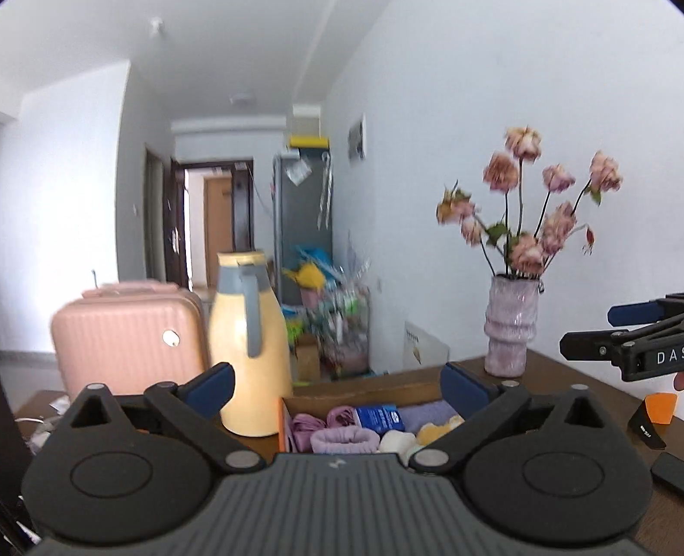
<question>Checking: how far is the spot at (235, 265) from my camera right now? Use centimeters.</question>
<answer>Estimated at 46.3 cm.</answer>
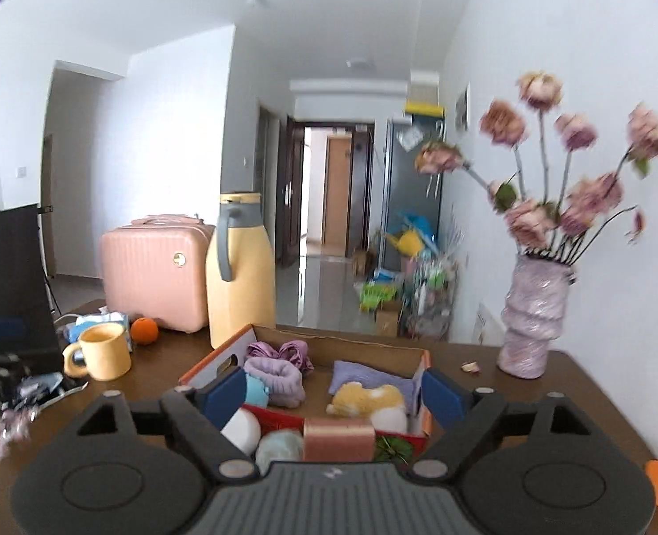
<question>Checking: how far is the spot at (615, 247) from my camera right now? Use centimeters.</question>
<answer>Estimated at 50.7 cm.</answer>
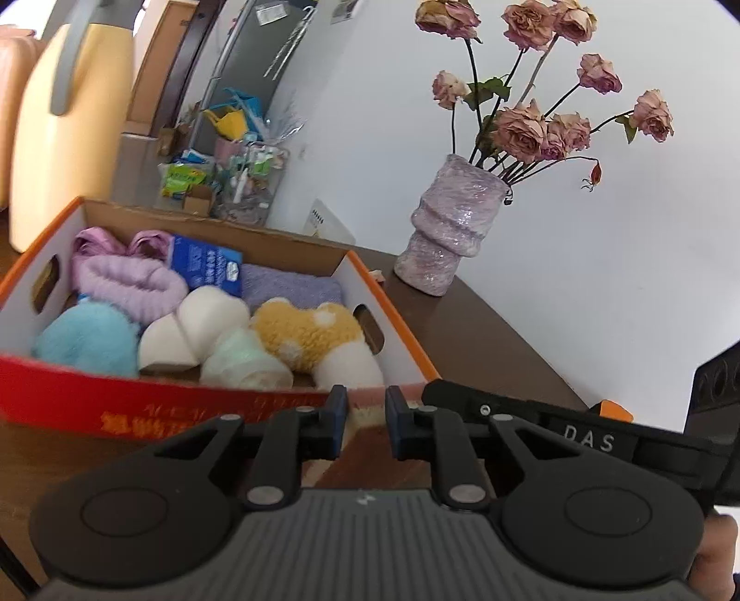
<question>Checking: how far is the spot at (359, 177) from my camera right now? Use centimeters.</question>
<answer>Estimated at 122.7 cm.</answer>
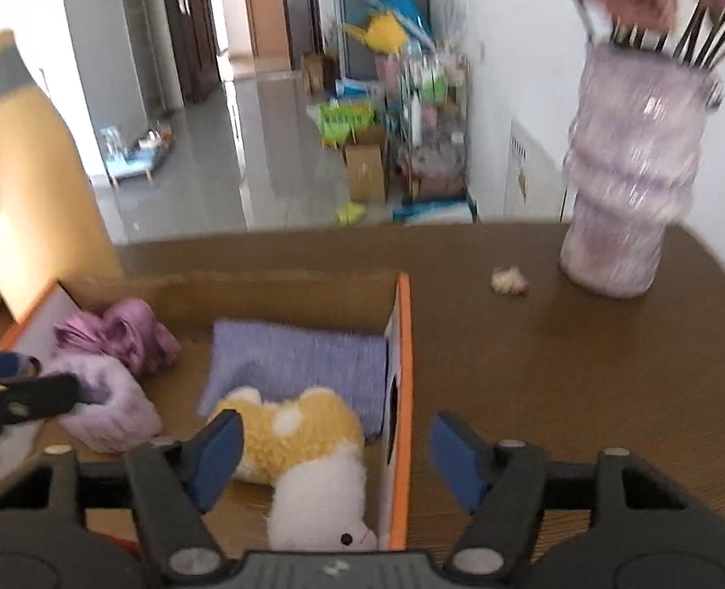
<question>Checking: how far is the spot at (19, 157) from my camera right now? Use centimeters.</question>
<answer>Estimated at 32.3 cm.</answer>
